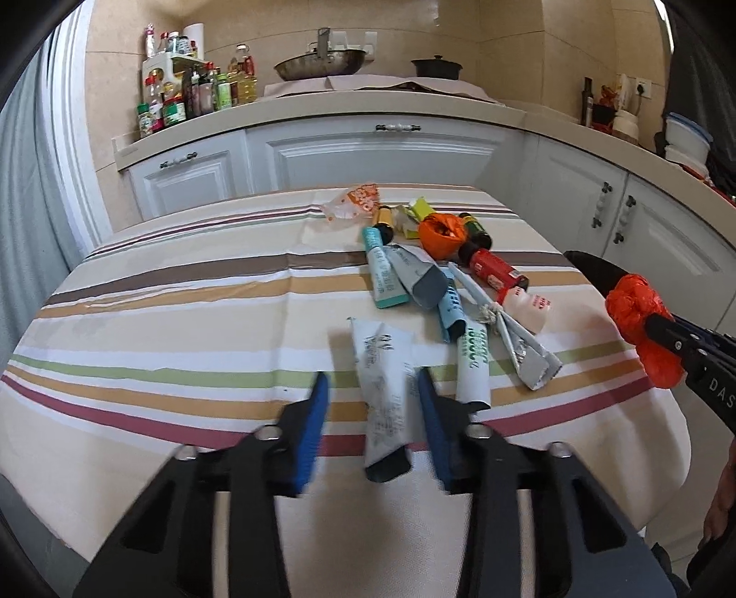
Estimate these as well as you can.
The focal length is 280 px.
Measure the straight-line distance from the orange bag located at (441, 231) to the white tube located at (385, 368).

about 6 inches

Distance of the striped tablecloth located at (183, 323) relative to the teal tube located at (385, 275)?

about 7 inches

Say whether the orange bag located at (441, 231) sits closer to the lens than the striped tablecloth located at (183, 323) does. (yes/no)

no

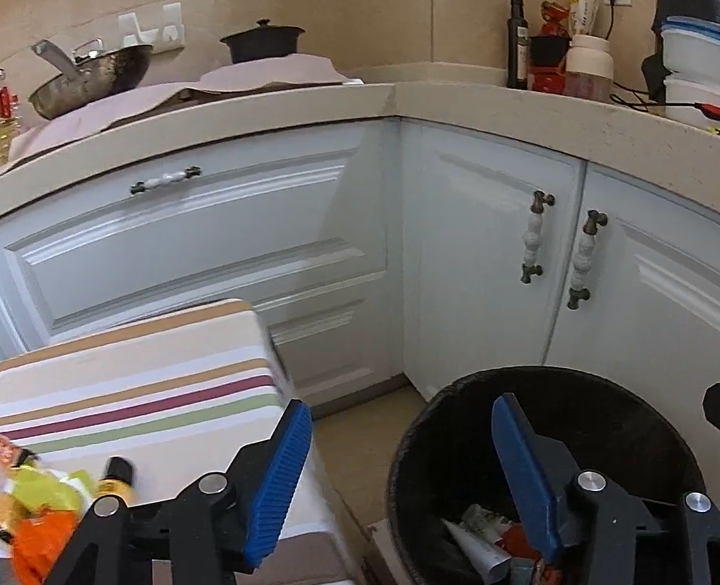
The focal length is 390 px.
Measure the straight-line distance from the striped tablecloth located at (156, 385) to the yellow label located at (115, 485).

about 4 inches

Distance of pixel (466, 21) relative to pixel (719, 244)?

about 27 inches

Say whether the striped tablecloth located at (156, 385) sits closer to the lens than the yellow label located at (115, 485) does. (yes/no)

no

